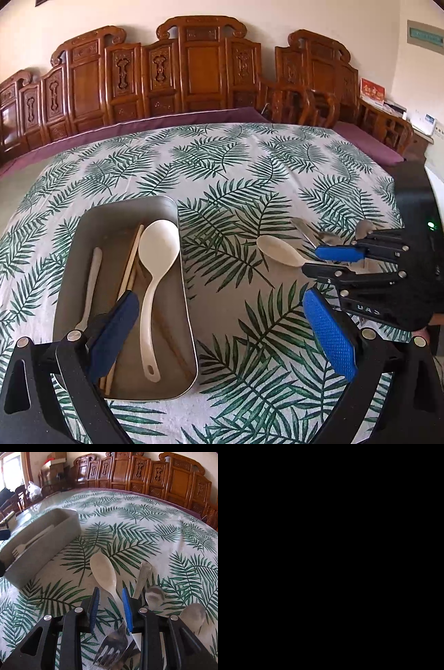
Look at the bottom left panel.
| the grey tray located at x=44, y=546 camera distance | 6 inches |
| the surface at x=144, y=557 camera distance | 7 inches |
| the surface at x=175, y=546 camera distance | 8 inches |
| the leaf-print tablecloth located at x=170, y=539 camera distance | 9 inches |
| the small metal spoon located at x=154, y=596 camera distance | 5 inches |
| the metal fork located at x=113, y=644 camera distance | 4 inches |
